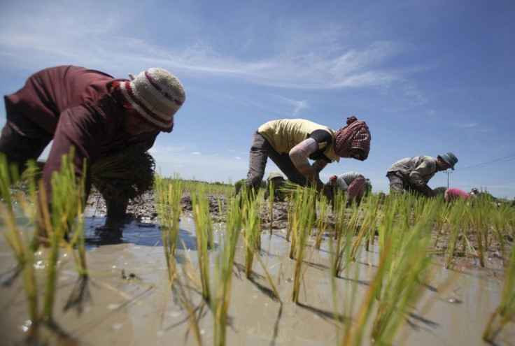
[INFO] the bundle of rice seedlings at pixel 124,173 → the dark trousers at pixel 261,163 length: 0.74 meters.
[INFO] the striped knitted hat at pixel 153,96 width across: 0.24 meters.
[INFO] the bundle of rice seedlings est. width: 0.23 meters.
